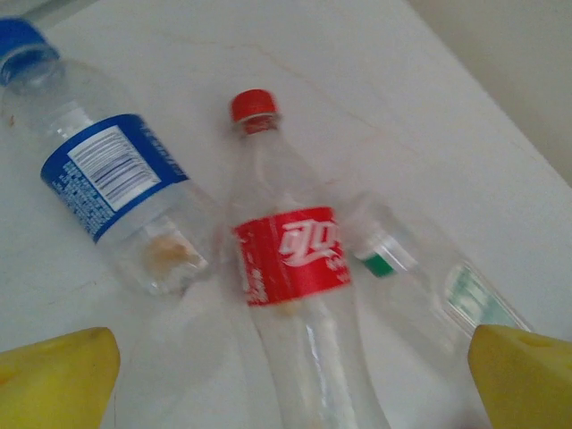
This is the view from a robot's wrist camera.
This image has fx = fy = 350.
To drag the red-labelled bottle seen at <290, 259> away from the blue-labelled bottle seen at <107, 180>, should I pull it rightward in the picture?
yes
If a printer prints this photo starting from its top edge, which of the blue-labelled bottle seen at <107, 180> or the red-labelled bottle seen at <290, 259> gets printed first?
the blue-labelled bottle
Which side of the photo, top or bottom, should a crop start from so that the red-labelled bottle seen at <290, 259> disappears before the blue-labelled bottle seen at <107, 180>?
bottom
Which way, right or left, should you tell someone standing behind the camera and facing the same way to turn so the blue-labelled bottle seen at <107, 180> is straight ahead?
left
